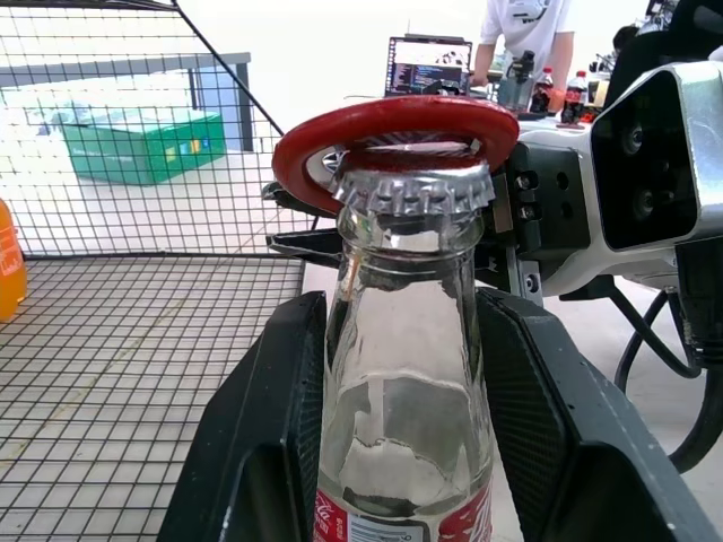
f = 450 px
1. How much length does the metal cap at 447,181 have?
around 1.2 in
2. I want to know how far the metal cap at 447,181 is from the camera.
3.1 in or so.
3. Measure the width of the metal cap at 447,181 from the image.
Close to 0.4 in.
